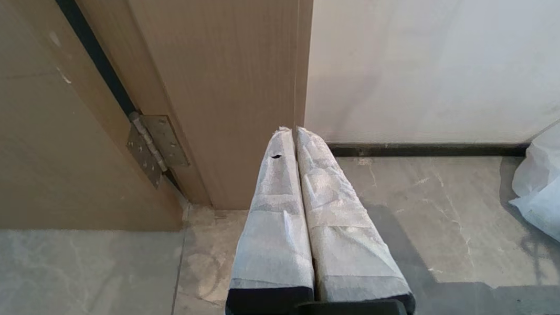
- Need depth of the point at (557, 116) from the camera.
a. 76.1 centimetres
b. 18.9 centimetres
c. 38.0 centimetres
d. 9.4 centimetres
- a
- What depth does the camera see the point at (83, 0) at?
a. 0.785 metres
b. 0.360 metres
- b
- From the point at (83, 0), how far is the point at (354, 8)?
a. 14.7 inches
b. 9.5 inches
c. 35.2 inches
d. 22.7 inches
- a
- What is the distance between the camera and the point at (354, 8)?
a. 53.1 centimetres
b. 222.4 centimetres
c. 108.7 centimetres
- a
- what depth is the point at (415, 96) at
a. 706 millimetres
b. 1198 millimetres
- a
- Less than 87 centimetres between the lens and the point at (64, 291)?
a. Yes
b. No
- a
